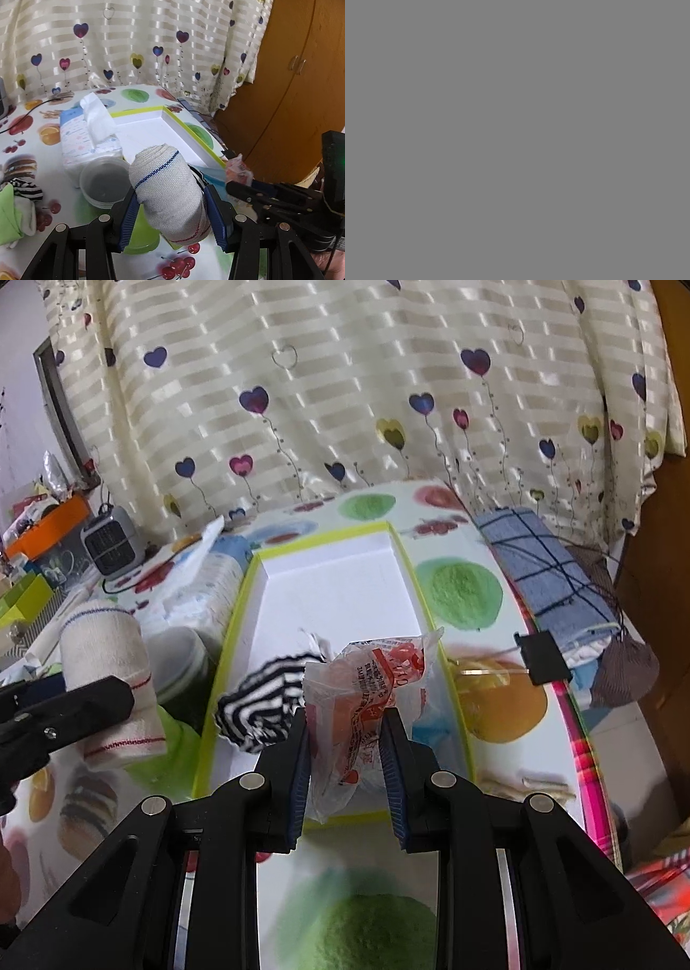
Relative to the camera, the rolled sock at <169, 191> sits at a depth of 91 mm.
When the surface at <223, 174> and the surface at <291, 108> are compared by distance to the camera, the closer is the surface at <223, 174>.
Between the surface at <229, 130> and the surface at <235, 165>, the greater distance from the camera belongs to the surface at <229, 130>.
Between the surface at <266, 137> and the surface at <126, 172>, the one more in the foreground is the surface at <126, 172>.
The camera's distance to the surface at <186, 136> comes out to 333 mm.
